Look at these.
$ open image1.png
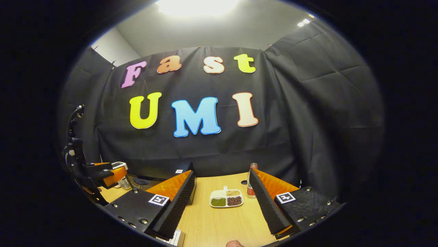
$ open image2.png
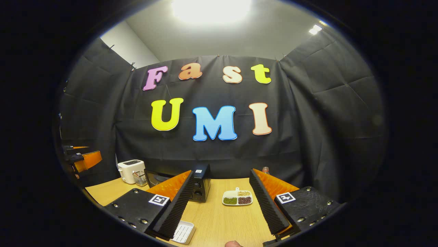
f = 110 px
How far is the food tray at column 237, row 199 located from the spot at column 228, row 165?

36.2 cm

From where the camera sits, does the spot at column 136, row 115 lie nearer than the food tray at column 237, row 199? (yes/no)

No

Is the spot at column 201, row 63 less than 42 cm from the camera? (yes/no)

No

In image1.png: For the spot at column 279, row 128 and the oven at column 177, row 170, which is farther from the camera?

The spot at column 279, row 128

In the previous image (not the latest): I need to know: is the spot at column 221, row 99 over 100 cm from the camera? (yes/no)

No

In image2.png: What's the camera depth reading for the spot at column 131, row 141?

81.7 cm

